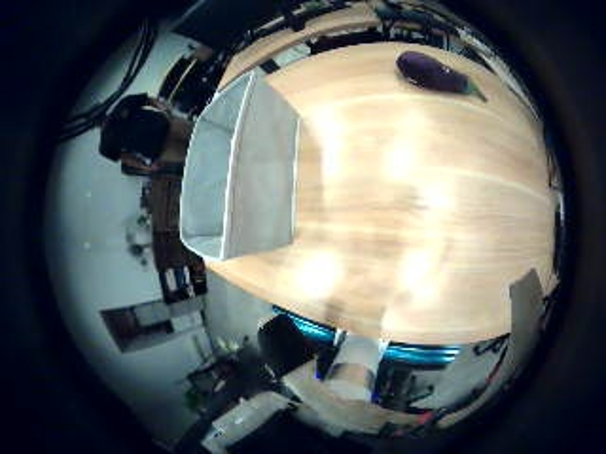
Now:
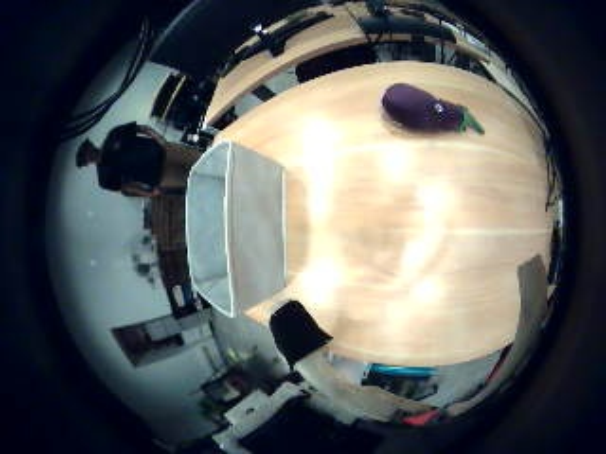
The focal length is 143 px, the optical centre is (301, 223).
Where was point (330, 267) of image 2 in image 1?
[348, 212]
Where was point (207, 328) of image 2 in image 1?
[198, 316]
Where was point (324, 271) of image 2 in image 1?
[341, 218]
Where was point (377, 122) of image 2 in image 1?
[392, 80]
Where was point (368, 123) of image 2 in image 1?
[383, 81]
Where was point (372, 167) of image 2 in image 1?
[390, 112]
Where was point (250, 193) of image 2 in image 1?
[265, 121]
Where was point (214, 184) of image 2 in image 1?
[222, 136]
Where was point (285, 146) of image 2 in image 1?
[300, 99]
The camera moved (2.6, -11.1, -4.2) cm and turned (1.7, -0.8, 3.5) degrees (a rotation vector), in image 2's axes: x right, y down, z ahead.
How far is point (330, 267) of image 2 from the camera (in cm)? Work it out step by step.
Match in image 1: (348, 212)
Lens distortion: small
With the camera's turn undone = (348, 212) rotated by (-1.7, 0.8, -3.5) degrees = (349, 213)
Disparity in y = 213 - 267 = -54 px
Pixels from centre = 213 - 223 = -10 px
Depth = (focal length × move down - pixels from centre × move ahead) / disparity = (143 × (-11.1) - (-10) × (-4.2)) / (-54) = (-1587.3 - 42) / (-54) = -1629.3 / (-54) = 30.2 cm
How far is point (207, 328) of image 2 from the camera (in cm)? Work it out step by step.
Match in image 1: (198, 316)
Lens distortion: too large to triangulate
Depth by eye ≈ 221.6 cm
